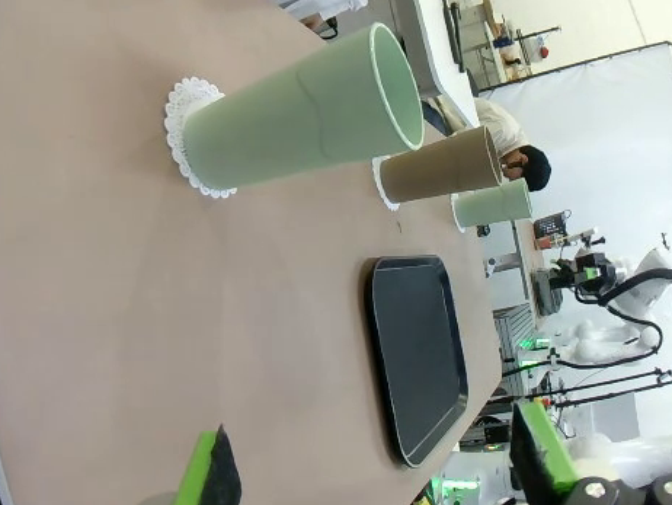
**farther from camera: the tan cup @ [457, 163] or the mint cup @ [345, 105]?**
That's the tan cup.

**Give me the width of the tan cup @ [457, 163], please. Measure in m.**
My estimate is 0.069 metres.

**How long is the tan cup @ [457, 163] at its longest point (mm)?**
It measures roughly 166 millimetres.

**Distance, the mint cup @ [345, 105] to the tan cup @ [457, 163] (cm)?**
About 39.8 centimetres.

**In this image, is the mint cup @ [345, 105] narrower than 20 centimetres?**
Yep.

